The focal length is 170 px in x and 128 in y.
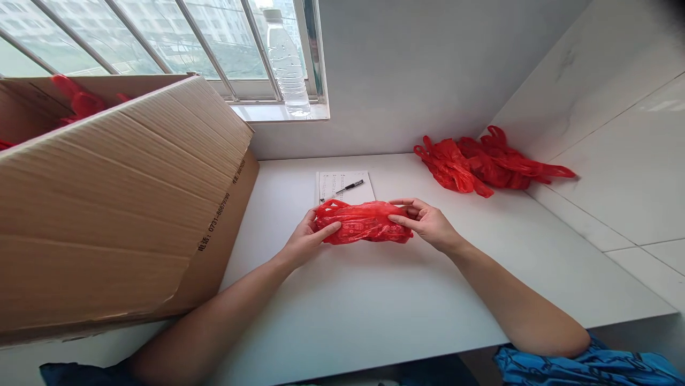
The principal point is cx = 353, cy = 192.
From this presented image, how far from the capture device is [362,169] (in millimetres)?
526

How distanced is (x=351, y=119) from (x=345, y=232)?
425 millimetres

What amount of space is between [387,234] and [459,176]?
0.301 metres

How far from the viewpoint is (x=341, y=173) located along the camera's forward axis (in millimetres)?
508

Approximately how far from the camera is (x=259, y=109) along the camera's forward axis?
21.85 inches

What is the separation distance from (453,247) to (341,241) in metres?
0.178

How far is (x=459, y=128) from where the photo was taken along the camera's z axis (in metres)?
0.557

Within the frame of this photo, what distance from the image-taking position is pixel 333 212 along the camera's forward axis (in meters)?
0.318

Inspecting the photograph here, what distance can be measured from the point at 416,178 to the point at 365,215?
0.948 feet

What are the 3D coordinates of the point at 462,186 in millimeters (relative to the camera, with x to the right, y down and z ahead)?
(268, -19, 416)

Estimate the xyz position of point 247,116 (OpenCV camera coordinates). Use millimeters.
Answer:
(-359, -343, 571)

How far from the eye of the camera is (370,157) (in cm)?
55.8

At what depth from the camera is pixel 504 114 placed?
50.4 centimetres

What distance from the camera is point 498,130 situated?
0.522 metres

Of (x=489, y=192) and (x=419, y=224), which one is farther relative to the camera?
(x=489, y=192)

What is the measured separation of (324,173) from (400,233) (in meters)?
0.319

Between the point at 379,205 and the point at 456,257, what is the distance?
0.158 meters

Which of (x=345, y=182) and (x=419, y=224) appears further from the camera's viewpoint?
(x=345, y=182)

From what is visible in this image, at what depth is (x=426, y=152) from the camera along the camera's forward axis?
21.68 inches

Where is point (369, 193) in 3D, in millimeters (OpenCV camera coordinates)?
(45, 2, 454)
